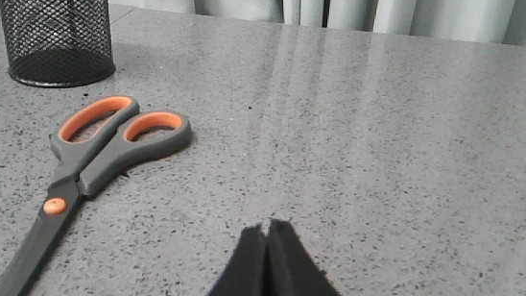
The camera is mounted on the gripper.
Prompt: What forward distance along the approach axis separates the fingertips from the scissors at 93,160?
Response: About 14.3 centimeters.

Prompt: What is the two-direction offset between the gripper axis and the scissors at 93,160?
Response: Left by 9.6 centimeters, down by 3.6 centimeters.

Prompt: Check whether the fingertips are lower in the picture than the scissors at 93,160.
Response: Yes.

